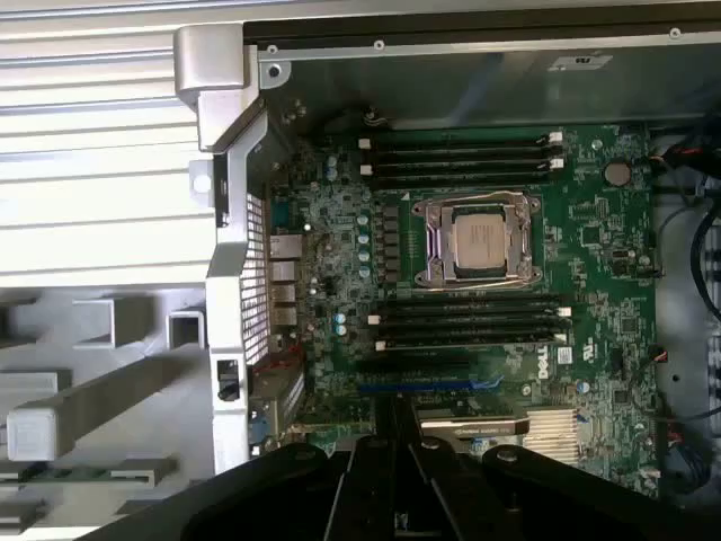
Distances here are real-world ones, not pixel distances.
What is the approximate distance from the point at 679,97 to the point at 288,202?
285 mm

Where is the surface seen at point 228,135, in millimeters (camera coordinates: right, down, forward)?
(-64, -68, 216)

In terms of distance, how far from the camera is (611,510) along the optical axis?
0.074 meters

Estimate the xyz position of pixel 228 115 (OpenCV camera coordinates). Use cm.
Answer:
(-6.3, -7.6, 21.1)

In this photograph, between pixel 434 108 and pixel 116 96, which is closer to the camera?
pixel 434 108

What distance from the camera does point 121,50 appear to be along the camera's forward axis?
379mm

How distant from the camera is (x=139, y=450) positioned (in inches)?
14.89

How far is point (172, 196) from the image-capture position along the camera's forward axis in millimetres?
381

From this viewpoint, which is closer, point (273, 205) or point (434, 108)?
point (434, 108)

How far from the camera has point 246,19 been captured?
371 millimetres

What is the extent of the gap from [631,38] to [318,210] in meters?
0.229

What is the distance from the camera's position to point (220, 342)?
20.9cm

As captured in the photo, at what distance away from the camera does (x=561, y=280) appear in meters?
0.353

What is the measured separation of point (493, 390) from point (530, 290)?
85 millimetres

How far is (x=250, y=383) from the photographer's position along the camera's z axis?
21.8cm

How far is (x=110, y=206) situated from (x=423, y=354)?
29.5 cm

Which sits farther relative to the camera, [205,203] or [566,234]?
[566,234]

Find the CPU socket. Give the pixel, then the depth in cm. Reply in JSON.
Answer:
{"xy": [479, 239], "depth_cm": 34.8}
